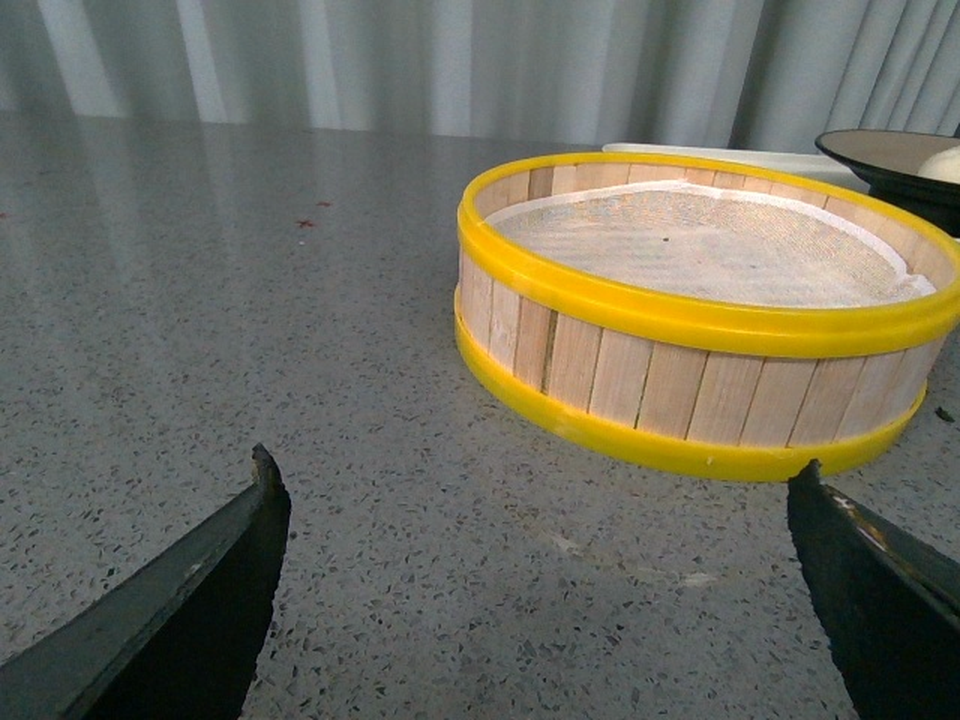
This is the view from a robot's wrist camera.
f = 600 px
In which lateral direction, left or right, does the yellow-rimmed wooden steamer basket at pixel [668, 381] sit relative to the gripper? right
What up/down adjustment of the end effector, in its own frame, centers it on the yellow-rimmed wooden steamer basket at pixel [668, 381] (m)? 0.035 m down
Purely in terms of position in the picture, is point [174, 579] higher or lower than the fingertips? lower
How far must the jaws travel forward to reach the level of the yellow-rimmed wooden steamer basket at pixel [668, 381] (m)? about 0.095 m
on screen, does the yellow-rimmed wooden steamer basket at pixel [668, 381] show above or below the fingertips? above
